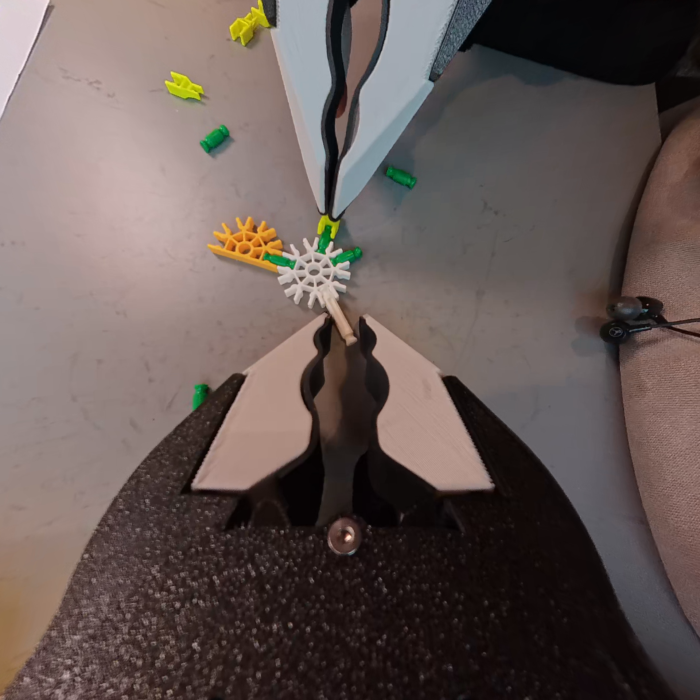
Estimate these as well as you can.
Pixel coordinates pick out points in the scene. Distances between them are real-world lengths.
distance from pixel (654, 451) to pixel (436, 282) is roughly 12.8 cm
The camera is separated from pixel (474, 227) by 17.0 cm.
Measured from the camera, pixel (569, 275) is 16.7 cm away.
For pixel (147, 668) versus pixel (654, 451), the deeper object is pixel (654, 451).
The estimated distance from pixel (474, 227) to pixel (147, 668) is 20.0 cm.
